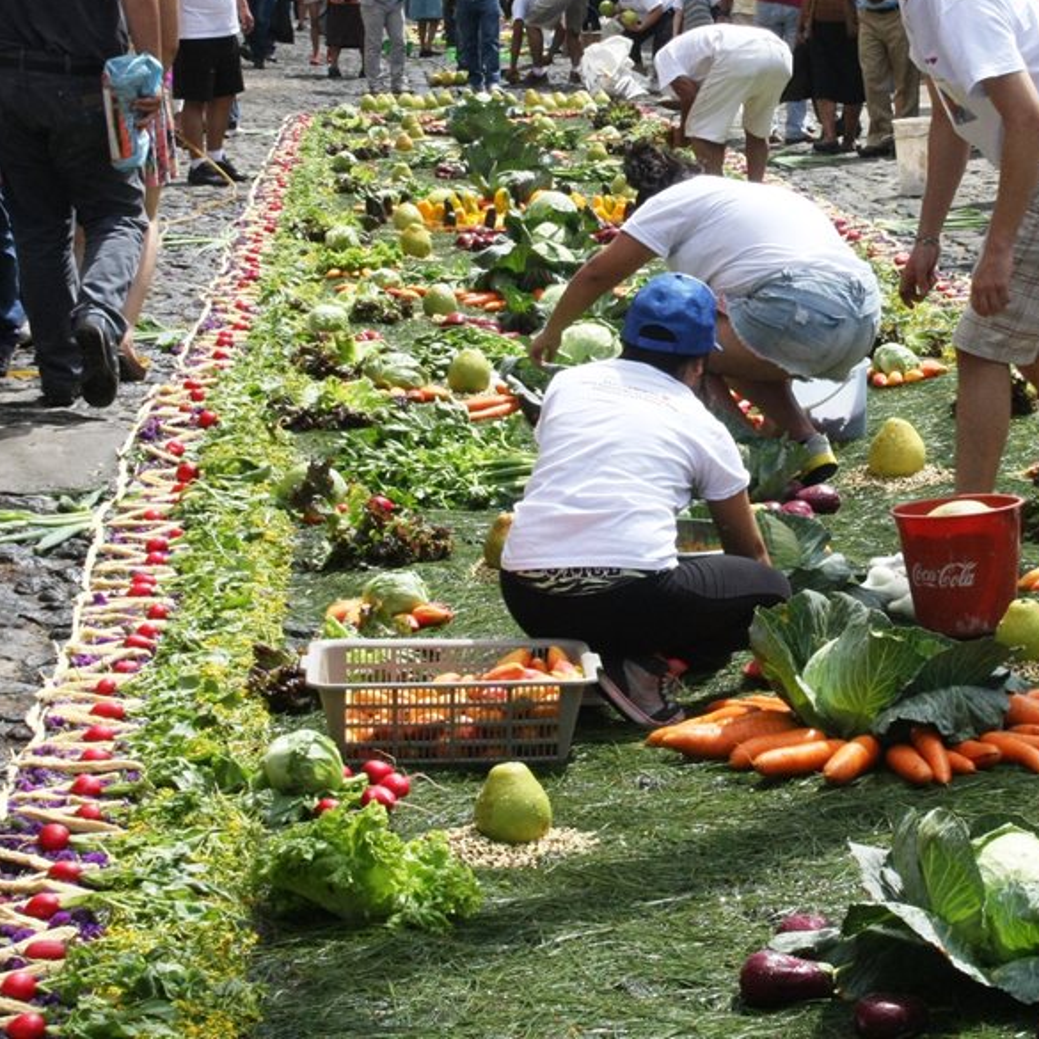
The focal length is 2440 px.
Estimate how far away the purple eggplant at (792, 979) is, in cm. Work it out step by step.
Opposite edges: (738, 979), (835, 979)
Actual size ≈ 16.1 cm
Size in the image = 835 - 738 = 97 px
Distance from the camera = focal length × actual size / size in the image = 2440 × 16.1 / 97 = 405.0 cm
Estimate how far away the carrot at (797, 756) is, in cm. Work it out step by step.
Opposite edges: (753, 765), (841, 745)
Actual size ≈ 19.5 cm
Size in the image = √((841 - 753)² + (765 - 745)²) = 90 px
Distance from the camera = focal length × actual size / size in the image = 2440 × 19.5 / 90 = 528.7 cm
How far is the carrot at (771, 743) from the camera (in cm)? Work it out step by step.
Opposite edges: (729, 764), (817, 729)
Actual size ≈ 20.7 cm
Size in the image = √((817 - 729)² + (764 - 729)²) = 95 px
Distance from the camera = focal length × actual size / size in the image = 2440 × 20.7 / 95 = 531.7 cm
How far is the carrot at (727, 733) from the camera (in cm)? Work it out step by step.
Opposite edges: (661, 747), (798, 726)
Actual size ≈ 31.0 cm
Size in the image = √((798 - 661)² + (747 - 726)²) = 139 px
Distance from the camera = focal length × actual size / size in the image = 2440 × 31.0 / 139 = 544.2 cm
